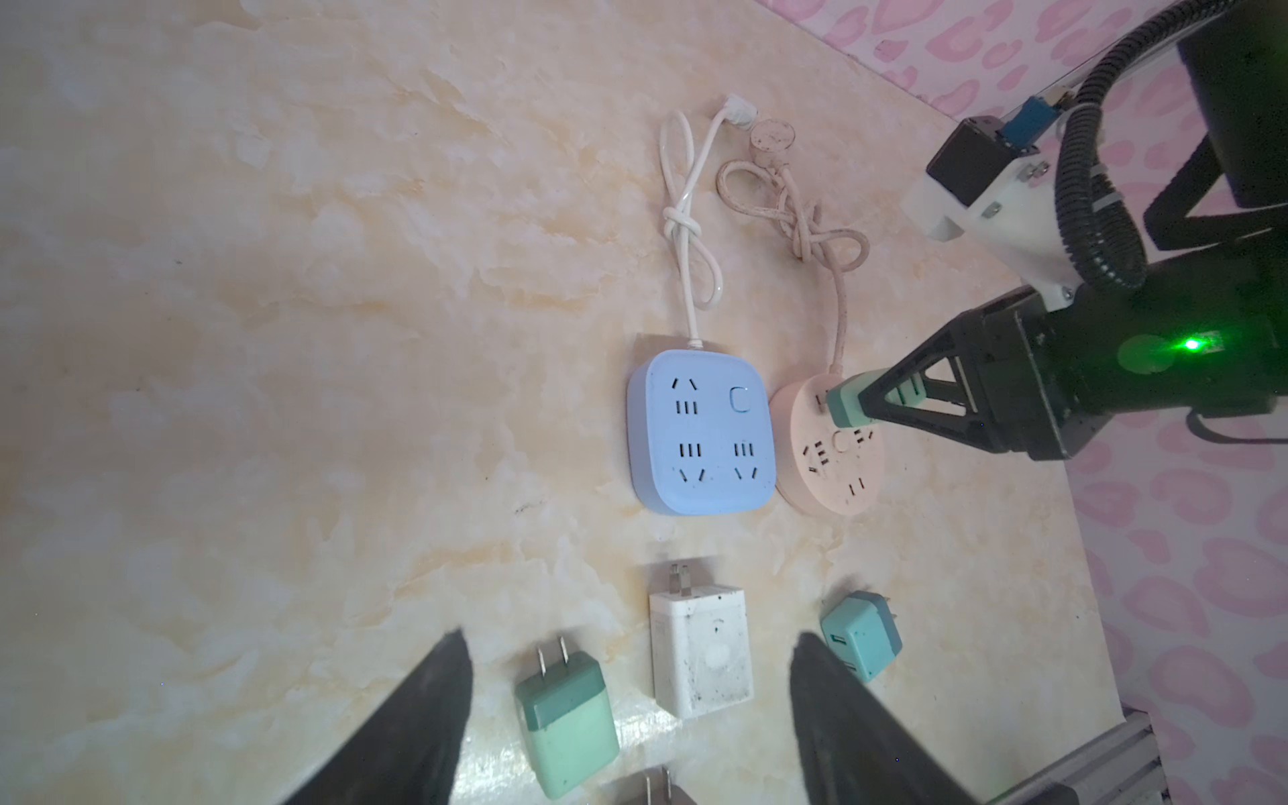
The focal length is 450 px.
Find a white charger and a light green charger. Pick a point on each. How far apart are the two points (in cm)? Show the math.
White charger: pixel (695, 616), depth ≈ 25.4 cm
Light green charger: pixel (570, 733), depth ≈ 21.8 cm
Offset across the image ≈ 7.5 cm
Depth offset = 25.4 − 21.8 = 3.6 cm
Distance = √(offset across the image² + depth offset²) = √(7.5² + 3.6²) = 8.3 cm
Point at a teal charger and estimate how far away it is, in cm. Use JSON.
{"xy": [861, 632], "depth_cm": 31.5}
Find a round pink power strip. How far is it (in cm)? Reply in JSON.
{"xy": [829, 459], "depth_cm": 33.1}
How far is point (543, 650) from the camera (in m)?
0.245
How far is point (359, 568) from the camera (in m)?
0.216
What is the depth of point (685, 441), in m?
0.276
